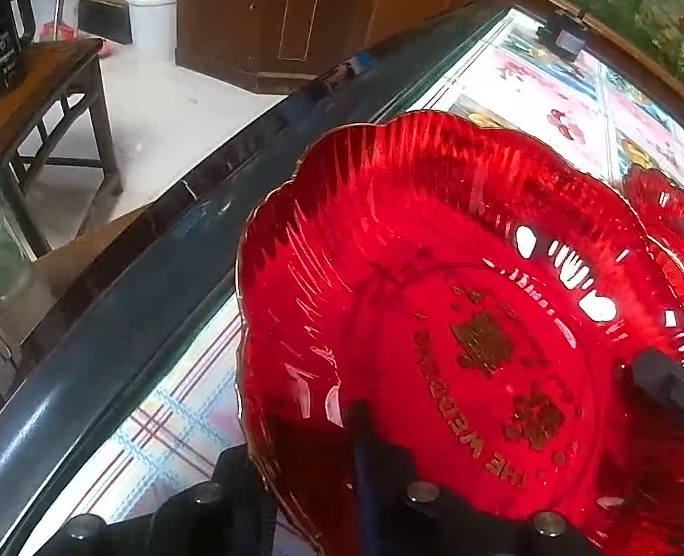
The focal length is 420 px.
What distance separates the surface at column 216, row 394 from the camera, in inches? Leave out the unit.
4.8
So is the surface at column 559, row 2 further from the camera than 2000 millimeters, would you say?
No
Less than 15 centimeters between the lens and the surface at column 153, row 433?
Yes
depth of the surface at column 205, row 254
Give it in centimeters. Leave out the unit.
15.2
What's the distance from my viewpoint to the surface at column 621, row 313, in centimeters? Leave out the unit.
17.0
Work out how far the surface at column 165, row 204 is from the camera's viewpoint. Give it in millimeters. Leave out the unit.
171
